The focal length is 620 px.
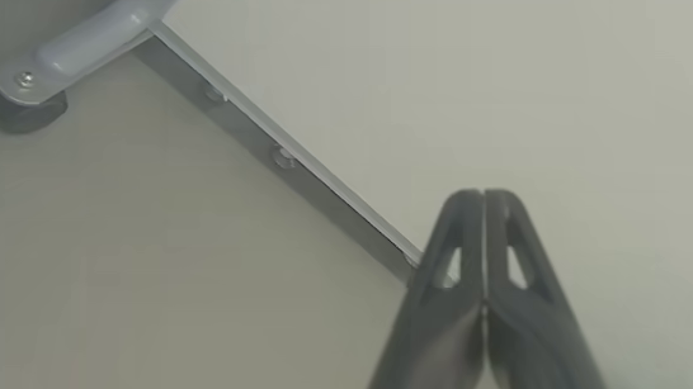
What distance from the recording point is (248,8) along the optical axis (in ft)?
2.332

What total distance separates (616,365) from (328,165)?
520 mm

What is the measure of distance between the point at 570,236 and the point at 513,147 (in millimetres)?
153

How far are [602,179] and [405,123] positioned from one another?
0.245m

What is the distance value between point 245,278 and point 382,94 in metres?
0.263

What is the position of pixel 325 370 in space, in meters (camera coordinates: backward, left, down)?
(-0.756, 0.022, 0.206)

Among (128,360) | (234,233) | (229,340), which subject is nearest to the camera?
(128,360)

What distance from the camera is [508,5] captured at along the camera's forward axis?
2.005 feet

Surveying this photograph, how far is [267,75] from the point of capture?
29.77 inches

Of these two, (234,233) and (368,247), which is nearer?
(234,233)

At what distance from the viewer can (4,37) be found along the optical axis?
2.371 ft

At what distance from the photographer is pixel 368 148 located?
774 millimetres

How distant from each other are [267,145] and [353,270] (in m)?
0.210

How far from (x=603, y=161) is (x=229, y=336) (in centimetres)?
45.8

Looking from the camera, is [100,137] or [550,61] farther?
[100,137]

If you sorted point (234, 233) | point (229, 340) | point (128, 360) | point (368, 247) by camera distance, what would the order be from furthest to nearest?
point (368, 247), point (234, 233), point (229, 340), point (128, 360)

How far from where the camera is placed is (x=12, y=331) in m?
0.582

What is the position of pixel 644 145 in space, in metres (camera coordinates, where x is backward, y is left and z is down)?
(-0.654, -0.336, -0.055)

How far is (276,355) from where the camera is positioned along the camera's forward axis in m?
0.726

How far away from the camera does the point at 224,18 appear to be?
72.9cm

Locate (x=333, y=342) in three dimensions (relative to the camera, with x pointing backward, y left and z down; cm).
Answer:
(-78.5, 1.3, 18.1)

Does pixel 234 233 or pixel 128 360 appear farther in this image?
pixel 234 233

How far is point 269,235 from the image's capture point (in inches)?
31.96
